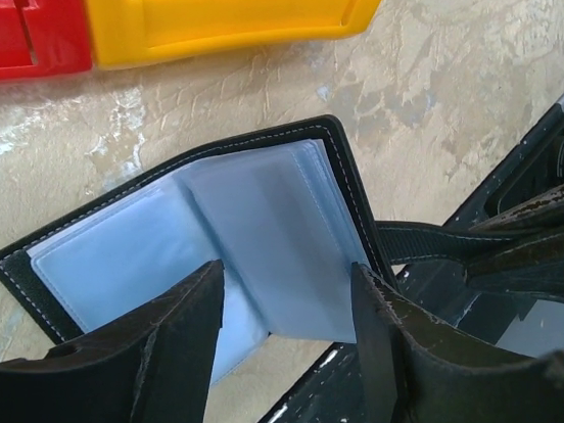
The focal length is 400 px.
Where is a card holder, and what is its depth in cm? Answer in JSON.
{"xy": [271, 201], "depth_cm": 15.0}
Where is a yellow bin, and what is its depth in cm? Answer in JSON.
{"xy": [156, 7], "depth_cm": 12.4}
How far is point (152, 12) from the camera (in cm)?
12.4
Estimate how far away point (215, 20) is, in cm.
14.1
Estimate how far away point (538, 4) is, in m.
0.316
